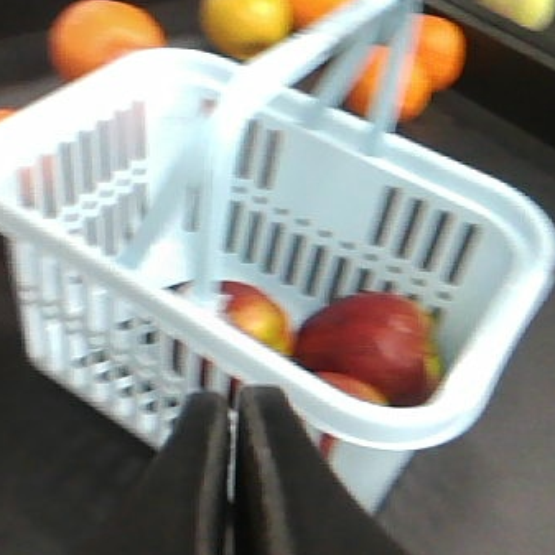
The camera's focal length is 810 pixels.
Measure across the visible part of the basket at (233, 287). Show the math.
Actual span: about 25.0 cm
Endpoints: (65, 387), (450, 160)
Span in pixels = sqrt((450 - 65)^2 + (387 - 160)^2) = 447 px
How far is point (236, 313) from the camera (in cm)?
43.1
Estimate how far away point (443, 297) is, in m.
0.464
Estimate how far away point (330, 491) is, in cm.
8.7
